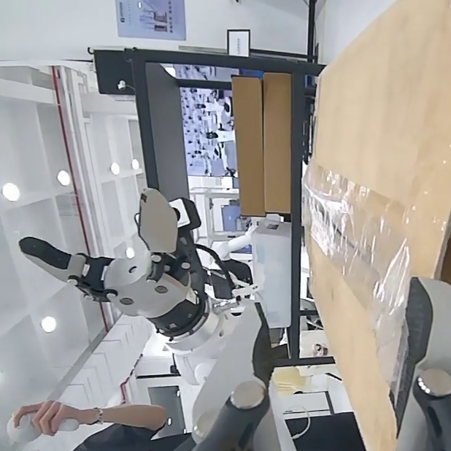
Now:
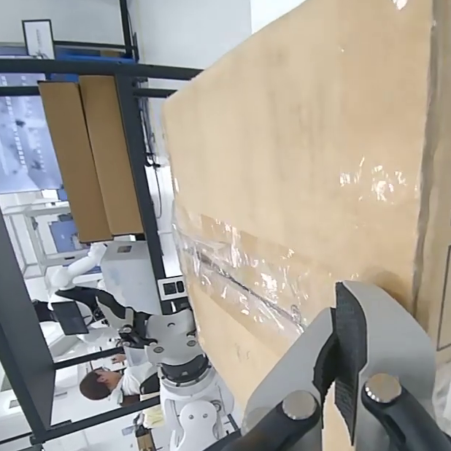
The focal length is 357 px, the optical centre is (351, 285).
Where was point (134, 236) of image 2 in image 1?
[283, 217]
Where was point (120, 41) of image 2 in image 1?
[304, 51]
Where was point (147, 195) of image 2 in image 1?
[299, 179]
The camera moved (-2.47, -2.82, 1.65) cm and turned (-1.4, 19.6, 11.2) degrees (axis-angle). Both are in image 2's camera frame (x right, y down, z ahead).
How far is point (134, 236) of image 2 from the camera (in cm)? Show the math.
Match in image 1: (283, 217)
Lens distortion: small
Without the rotation = (283, 217) rotated by (1.4, -19.6, -11.2) degrees = (126, 227)
Shift in y = 227 − 236 = -9 px, too small to triangulate
Depth by eye ≈ 71.8 cm
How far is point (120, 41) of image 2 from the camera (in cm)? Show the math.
Match in image 1: (304, 51)
Lens distortion: too large to triangulate
Depth by eye ≈ 261.3 cm
